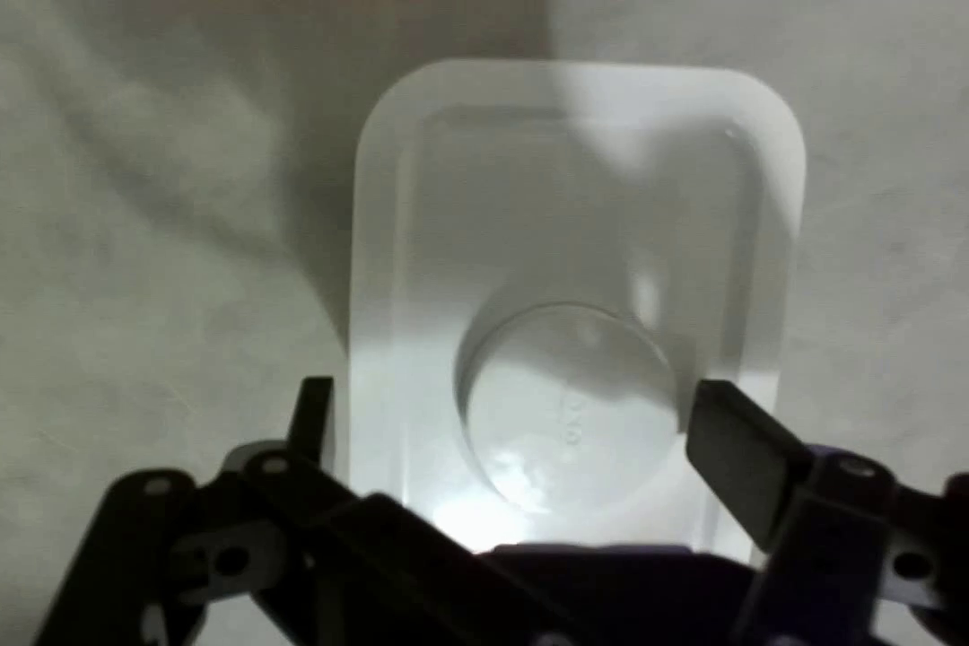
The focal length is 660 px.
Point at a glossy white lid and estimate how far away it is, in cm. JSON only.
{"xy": [565, 243], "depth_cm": 15.8}
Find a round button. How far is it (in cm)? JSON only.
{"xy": [572, 408], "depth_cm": 16.2}
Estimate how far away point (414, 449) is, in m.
0.167
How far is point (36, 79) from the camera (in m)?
0.305
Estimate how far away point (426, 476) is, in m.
0.169
